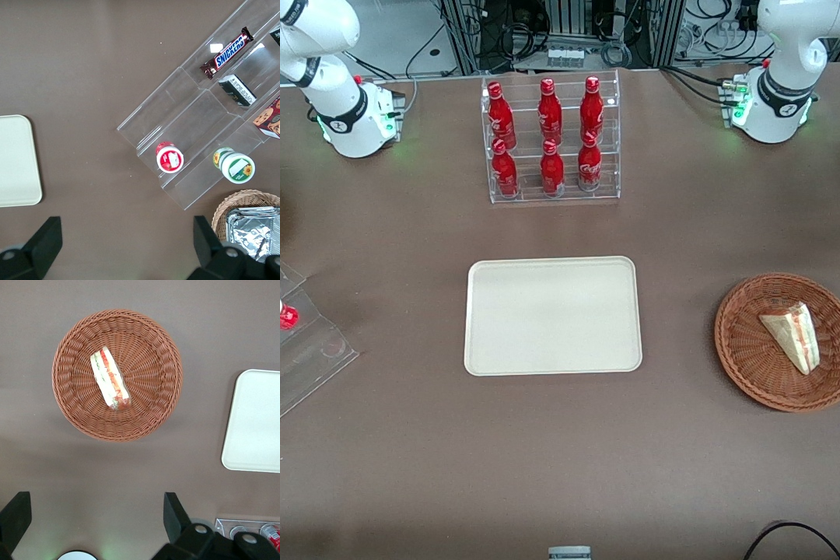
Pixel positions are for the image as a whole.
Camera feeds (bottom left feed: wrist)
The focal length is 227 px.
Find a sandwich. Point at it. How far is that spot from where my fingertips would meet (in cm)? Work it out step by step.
Where the fingertips would meet: at (98, 495), depth: about 16.3 cm
Sandwich: at (109, 378), depth: about 46.7 cm
Forward = object depth - fingertip depth = 46.7 - 16.3 = 30.4 cm
Right of the fingertips: about -0.1 cm
Down from the fingertips: about -14.5 cm
Straight-line distance = sqrt(forward^2 + right^2 + down^2) = sqrt(30.4^2 + (-0.1)^2 + (-14.5)^2) = 33.7 cm
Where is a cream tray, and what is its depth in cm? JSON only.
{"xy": [269, 420], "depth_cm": 58.3}
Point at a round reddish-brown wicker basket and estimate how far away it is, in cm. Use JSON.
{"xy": [161, 409], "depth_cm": 53.7}
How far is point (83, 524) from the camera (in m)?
0.666
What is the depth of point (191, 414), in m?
0.584
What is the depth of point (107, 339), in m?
0.530
